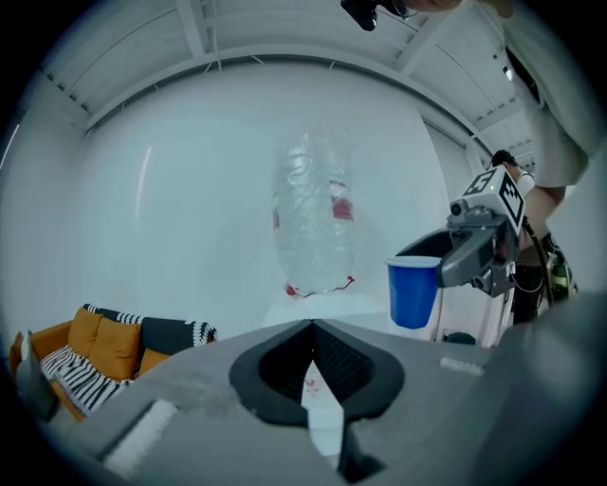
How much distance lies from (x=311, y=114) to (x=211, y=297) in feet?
4.212

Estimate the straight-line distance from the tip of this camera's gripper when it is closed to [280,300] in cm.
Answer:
63.0

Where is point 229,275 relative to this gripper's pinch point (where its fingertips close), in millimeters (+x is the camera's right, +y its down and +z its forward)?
(-395, 99, 544)

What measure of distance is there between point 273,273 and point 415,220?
3.345 ft

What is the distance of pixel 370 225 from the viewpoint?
803 mm

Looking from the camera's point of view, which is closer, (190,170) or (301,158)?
(301,158)

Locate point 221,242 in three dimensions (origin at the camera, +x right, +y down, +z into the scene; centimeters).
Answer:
(-42.7, -1.3, 65.5)

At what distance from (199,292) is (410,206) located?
1.421m

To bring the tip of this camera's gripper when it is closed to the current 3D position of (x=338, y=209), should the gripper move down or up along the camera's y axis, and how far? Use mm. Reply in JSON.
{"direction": "up", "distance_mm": 145}

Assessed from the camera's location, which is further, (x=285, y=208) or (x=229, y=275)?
(x=229, y=275)

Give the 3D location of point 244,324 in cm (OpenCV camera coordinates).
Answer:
(-32.3, 40.9, 65.1)

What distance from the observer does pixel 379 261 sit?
31.56 inches

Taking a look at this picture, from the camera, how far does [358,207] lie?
0.794 meters

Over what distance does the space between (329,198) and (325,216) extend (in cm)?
4.8

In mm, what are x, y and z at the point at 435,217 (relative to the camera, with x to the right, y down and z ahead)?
(1064, -226, 935)

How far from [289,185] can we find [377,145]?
955 mm

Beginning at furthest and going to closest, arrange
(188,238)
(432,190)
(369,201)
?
1. (432,190)
2. (369,201)
3. (188,238)

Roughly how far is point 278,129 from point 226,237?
28.21 inches

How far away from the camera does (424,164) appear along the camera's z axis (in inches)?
37.62

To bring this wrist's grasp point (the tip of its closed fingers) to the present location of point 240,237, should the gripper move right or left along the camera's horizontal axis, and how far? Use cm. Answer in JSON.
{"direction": "left", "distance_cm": 33.7}

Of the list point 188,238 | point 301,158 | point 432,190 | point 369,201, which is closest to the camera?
point 301,158

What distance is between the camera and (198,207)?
0.641 m

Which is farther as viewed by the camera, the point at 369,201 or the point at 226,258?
the point at 369,201

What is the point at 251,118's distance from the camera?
706 mm

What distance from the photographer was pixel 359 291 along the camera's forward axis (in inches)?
30.32

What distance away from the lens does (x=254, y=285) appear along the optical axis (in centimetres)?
67.2

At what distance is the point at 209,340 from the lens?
577mm
